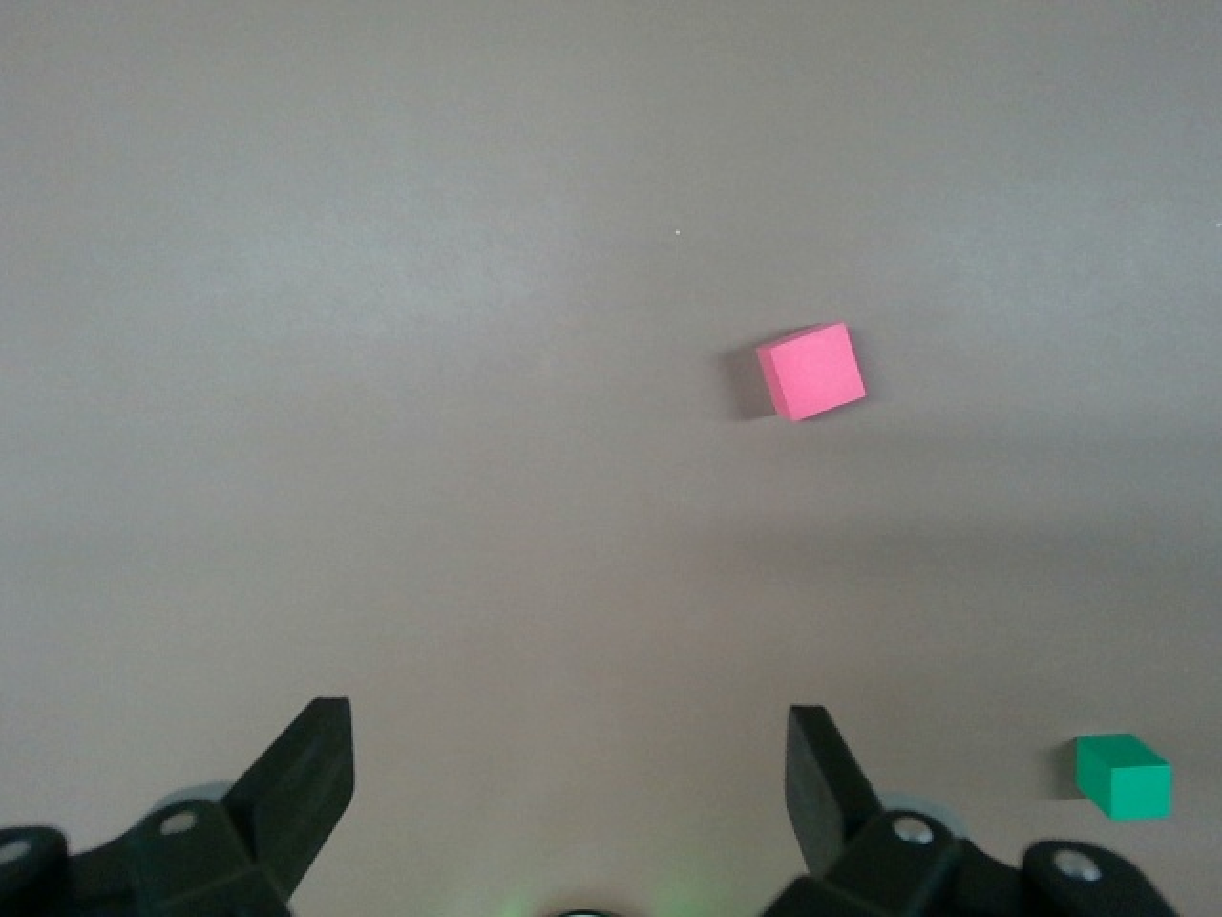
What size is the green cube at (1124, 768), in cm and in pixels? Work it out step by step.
Actual size ≈ 7.1 cm
Endpoints: (1124, 734), (1124, 818)
Size in the image = 818 - 734 = 84 px
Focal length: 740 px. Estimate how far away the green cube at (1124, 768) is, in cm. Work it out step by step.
Distance = focal length × actual size / size in the image = 740 × 7.1 / 84 = 62.5 cm
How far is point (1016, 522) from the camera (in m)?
0.636
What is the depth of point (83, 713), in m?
0.686
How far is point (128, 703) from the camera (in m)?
0.683
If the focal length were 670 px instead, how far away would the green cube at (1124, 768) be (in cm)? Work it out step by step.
Distance = focal length × actual size / size in the image = 670 × 7.1 / 84 = 56.6 cm
